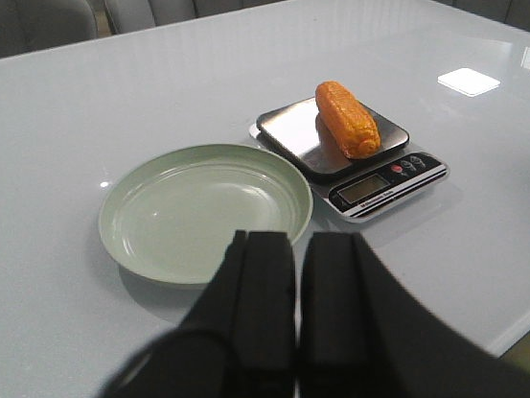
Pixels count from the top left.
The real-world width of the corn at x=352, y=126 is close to 43 mm.
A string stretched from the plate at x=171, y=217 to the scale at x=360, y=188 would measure 189 mm.
